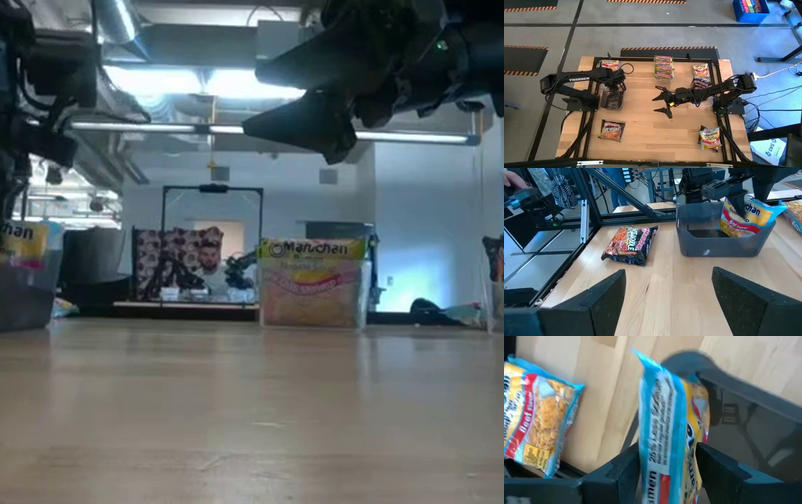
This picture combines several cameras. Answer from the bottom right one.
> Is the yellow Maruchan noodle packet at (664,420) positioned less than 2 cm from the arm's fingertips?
No.
